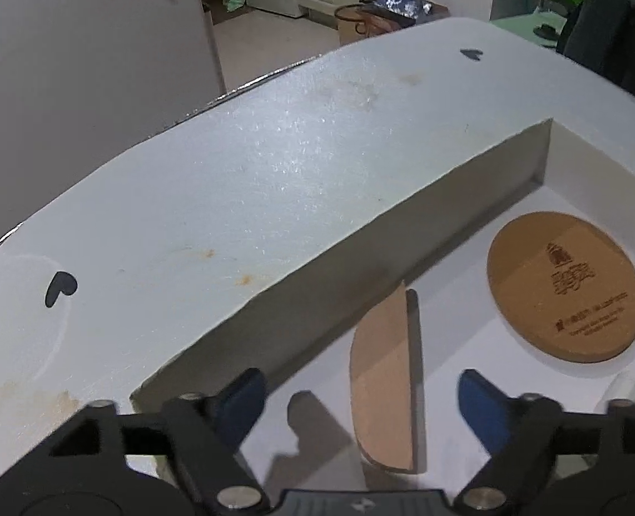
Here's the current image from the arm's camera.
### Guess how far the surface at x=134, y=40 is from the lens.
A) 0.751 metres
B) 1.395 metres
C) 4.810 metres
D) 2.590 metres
A) 0.751 metres

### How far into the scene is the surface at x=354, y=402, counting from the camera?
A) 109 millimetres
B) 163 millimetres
B) 163 millimetres

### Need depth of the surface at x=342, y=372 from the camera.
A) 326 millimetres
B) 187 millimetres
B) 187 millimetres

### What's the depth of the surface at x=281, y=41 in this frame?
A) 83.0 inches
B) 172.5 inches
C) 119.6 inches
A) 83.0 inches

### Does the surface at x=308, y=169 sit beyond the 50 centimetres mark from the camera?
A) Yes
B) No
B) No

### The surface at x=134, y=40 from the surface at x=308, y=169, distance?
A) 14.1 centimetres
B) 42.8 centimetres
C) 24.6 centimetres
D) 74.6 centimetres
D) 74.6 centimetres

